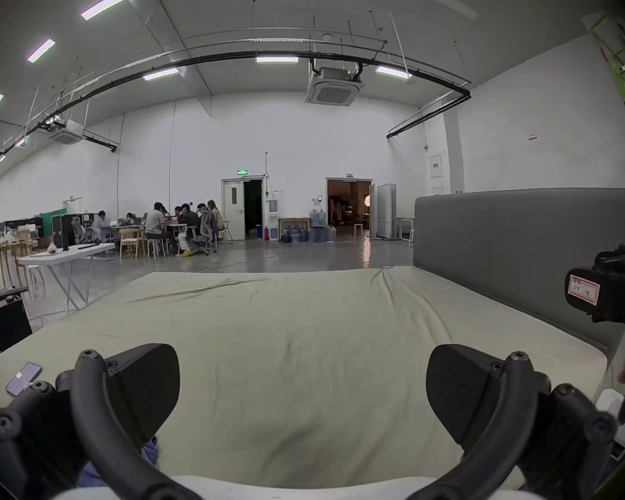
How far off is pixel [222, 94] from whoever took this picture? Depth: 19.1 ft.
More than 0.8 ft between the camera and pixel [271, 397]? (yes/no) Yes
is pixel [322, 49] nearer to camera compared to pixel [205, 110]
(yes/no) Yes
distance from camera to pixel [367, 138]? Estimated at 22.6 ft.
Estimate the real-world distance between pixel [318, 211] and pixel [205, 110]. I get 16.5 ft.
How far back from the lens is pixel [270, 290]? About 3.7 ft from the camera.
